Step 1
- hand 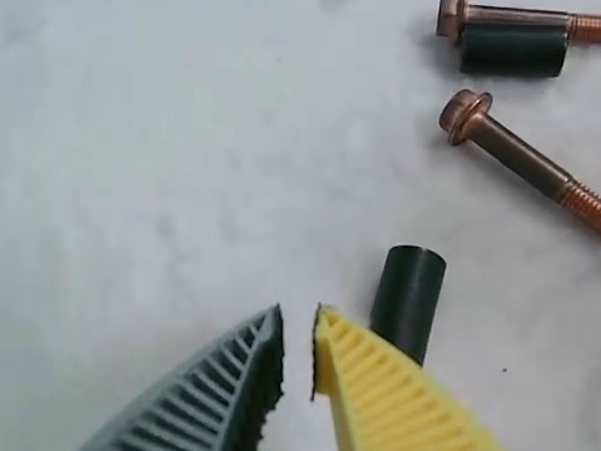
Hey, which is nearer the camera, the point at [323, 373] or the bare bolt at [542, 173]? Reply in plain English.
Of the two, the point at [323, 373] and the bare bolt at [542, 173], the one nearest the camera is the point at [323, 373].
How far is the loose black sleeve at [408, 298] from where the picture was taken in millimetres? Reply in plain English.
The loose black sleeve at [408, 298] sits 158 mm from the camera.
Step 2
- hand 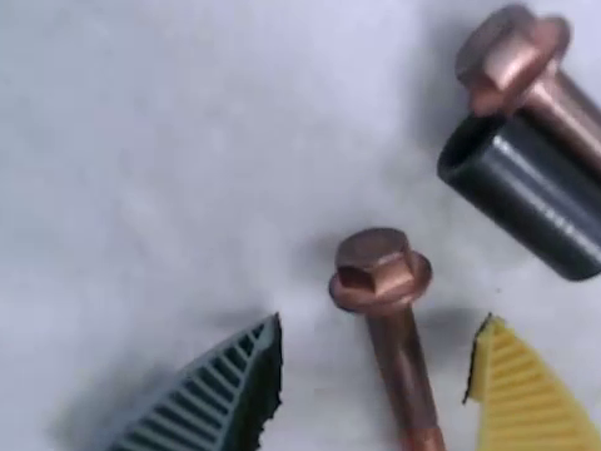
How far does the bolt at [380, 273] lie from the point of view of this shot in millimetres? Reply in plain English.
The bolt at [380, 273] lies at roughly 108 mm from the camera.
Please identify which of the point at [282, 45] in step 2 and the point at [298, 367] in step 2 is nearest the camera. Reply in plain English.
In the comparison between the point at [282, 45] in step 2 and the point at [298, 367] in step 2, the closer to the camera is the point at [282, 45] in step 2.
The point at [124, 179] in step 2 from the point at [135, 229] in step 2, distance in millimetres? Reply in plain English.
The vector from the point at [124, 179] in step 2 to the point at [135, 229] in step 2 has a length of 11 mm.
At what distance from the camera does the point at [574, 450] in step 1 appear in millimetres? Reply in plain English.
The depth of the point at [574, 450] in step 1 is 148 mm.
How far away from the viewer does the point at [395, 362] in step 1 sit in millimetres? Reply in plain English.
The distance from the camera to the point at [395, 362] in step 1 comes out to 109 mm.
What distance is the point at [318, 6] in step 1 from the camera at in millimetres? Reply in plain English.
The camera sees the point at [318, 6] in step 1 at a depth of 235 mm.
